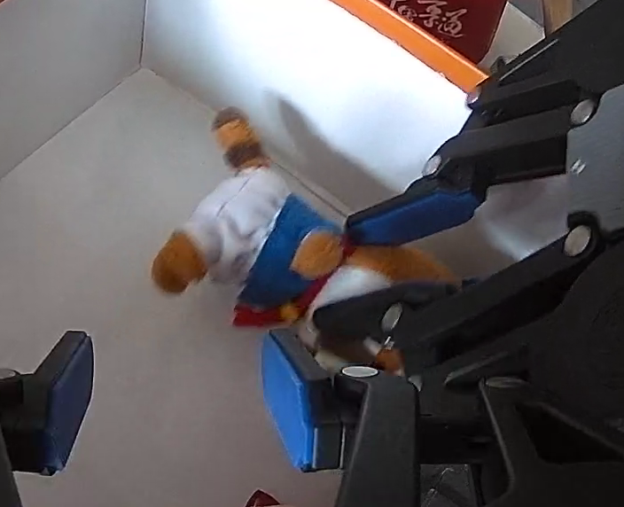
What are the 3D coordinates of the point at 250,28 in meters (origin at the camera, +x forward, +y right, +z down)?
(0.263, -0.024, -0.093)

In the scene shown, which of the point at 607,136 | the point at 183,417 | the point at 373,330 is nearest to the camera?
the point at 607,136

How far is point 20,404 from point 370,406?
0.054m

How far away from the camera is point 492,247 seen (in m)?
0.253

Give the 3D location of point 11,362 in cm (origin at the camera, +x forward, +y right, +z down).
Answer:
(23.6, -11.4, 4.4)

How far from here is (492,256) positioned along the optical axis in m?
0.254

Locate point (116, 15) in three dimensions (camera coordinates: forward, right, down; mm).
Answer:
(267, -83, -104)

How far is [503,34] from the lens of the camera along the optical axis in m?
0.397

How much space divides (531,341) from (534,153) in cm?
5.8

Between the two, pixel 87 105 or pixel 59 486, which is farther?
pixel 87 105

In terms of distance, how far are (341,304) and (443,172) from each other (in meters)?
0.051

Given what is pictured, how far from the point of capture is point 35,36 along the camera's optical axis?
225mm

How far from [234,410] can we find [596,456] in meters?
0.187

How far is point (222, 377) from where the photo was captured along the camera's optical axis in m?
0.258

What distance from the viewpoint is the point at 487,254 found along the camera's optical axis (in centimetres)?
25.5

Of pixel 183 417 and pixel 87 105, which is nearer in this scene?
pixel 183 417

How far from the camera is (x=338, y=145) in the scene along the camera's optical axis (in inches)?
11.52

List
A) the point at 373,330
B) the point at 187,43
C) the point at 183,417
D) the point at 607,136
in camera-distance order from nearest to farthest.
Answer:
1. the point at 607,136
2. the point at 373,330
3. the point at 183,417
4. the point at 187,43

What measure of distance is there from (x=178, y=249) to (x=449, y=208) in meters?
0.089

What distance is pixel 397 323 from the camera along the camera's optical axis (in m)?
0.177

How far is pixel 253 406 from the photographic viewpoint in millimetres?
256

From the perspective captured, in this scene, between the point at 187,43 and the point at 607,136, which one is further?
the point at 187,43

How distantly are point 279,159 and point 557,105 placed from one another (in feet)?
0.531
